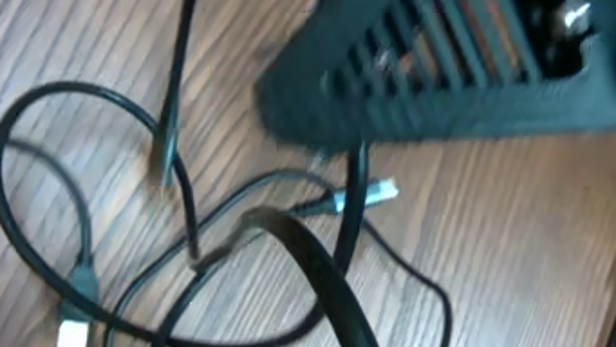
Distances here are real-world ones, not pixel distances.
line length point x=521, y=102 to point x=434, y=206: 28.7 centimeters
point x=38, y=226 distance to camera: 31.1 centimeters
shallower of point x=575, y=109 and point x=78, y=42: point x=575, y=109
